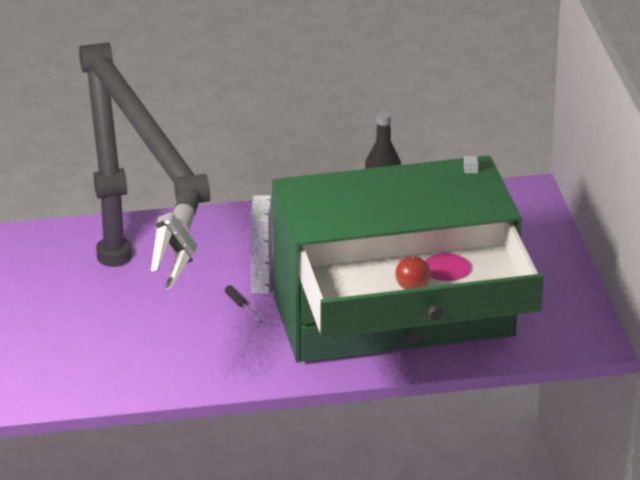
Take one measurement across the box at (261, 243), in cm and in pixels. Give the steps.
True size ≈ 20.2 cm
Edges: (261, 195), (261, 292)
Apparent size = 292 - 195 = 97 px
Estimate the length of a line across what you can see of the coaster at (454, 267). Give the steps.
True size ≈ 8.1 cm
Edges: (429, 267), (470, 267)
Apparent size = 470 - 429 = 41 px
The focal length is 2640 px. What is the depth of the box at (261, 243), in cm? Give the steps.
Distance = focal length · true size / apparent size = 2640 · 20.2 / 97 = 549.8 cm
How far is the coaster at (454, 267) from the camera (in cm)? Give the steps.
Distance = focal length · true size / apparent size = 2640 · 8.1 / 41 = 521.6 cm
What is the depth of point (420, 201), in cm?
524.1
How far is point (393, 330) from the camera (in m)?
5.26
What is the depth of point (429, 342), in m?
5.29
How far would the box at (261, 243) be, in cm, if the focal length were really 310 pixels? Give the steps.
Distance = focal length · true size / apparent size = 310 · 20.2 / 97 = 64.6 cm
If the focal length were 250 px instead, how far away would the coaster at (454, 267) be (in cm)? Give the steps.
Distance = focal length · true size / apparent size = 250 · 8.1 / 41 = 49.4 cm
